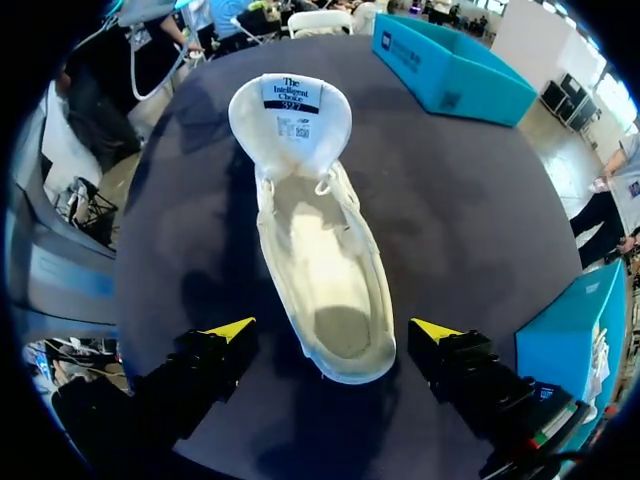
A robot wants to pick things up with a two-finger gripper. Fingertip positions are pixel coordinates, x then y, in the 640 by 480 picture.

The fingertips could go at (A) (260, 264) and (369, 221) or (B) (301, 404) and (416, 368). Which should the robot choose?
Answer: A

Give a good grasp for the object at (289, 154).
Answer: [[257, 248], [369, 217]]

